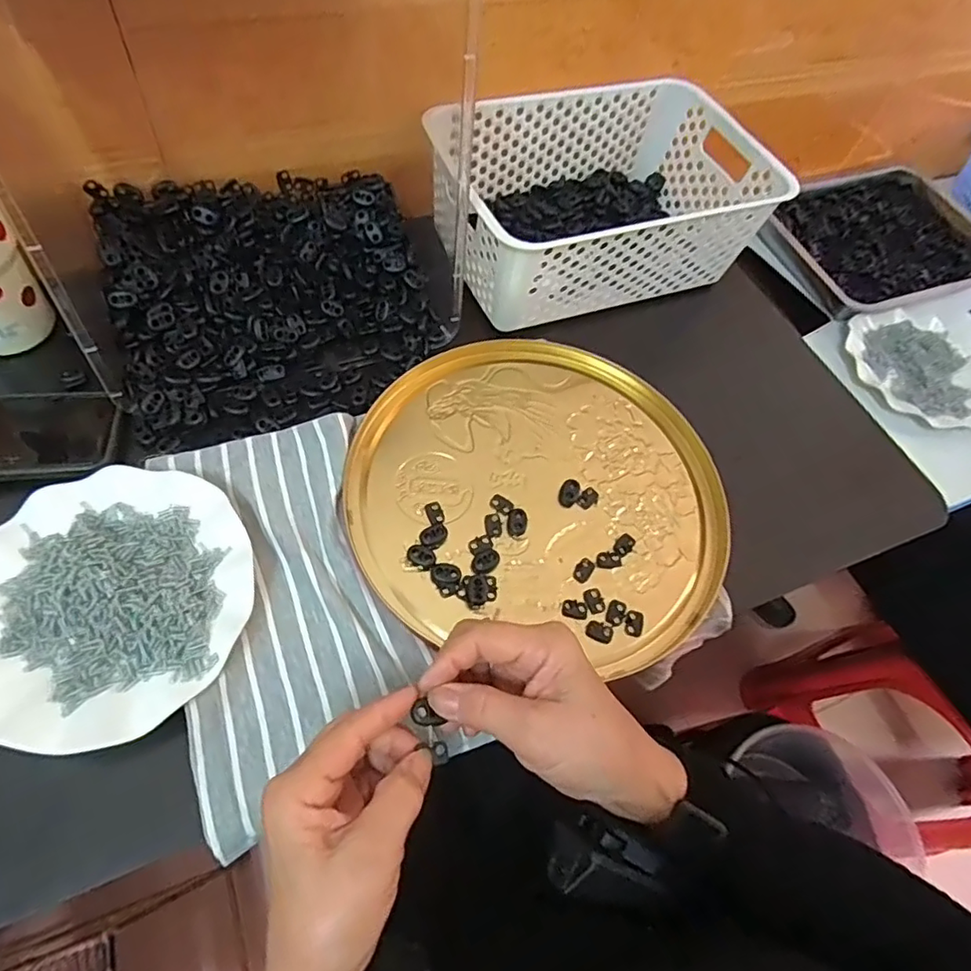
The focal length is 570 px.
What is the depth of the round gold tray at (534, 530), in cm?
46.6
